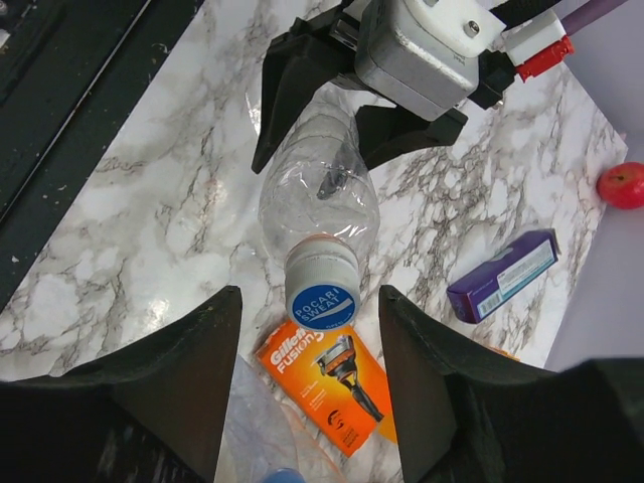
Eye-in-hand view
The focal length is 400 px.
> Figure out the depth difference between the spot at pixel column 448, row 244 and the closer spot at pixel column 405, row 325
Measure in meters. Number only.
0.440
> Determine whether the spot at pixel column 382, row 153 is positioned at a distance of less than 0.6 m from the camera. True or false?
true
> the spot at pixel column 530, row 136 further than 0.4 m from cam
True or false?
true
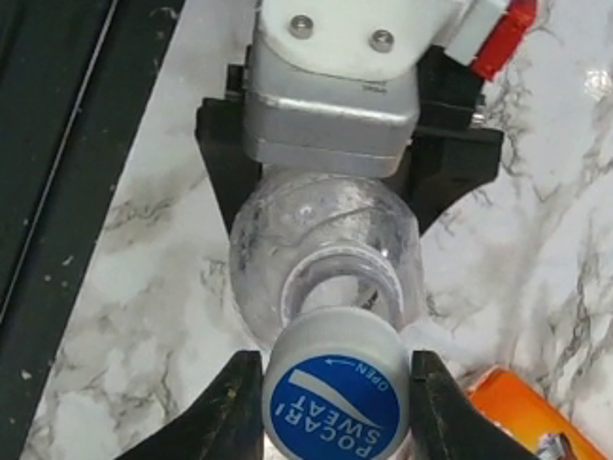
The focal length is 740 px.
> Figure out the depth difference between the spot at pixel column 59, row 102 and the closer spot at pixel column 295, row 159
Measure in meters. Number only.
0.255
> Determine whether the spot at pixel column 134, row 149 is positioned at a distance of less than 0.9 m from the camera. True or false?
true
> the spot at pixel column 304, row 377 further than 0.3 m from cam
True or false?
false
